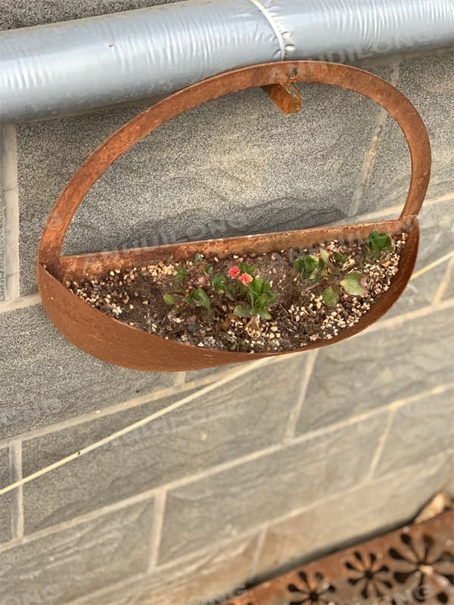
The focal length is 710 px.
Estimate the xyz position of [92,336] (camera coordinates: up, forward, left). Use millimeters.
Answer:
(-47, 962, 182)

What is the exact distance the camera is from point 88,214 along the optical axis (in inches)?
38.0

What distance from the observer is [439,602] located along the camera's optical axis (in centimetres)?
185

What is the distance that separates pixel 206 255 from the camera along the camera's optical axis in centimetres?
106

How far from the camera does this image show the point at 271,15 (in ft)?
2.76

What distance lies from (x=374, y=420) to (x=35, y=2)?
1278mm

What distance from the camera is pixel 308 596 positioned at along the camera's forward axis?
182 centimetres

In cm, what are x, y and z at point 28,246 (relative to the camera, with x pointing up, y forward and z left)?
(8, 94, 26)

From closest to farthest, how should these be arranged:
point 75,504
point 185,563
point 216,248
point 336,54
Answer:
point 336,54 < point 216,248 < point 75,504 < point 185,563

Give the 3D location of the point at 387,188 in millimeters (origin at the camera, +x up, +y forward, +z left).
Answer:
(196, 1222, -277)

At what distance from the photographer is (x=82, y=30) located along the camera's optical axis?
771mm

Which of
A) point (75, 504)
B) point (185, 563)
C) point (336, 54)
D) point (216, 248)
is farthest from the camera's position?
point (185, 563)

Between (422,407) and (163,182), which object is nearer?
(163,182)

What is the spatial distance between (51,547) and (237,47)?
3.36 ft

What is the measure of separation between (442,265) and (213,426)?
58 centimetres

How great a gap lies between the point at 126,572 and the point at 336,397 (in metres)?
0.61

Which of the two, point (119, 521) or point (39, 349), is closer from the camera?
point (39, 349)

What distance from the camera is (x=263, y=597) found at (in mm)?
1827

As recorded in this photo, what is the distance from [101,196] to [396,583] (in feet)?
4.62

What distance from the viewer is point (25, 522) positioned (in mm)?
1300

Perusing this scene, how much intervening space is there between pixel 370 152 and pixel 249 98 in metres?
0.27

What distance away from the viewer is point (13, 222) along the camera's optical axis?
91 centimetres

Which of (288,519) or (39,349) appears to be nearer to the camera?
(39,349)
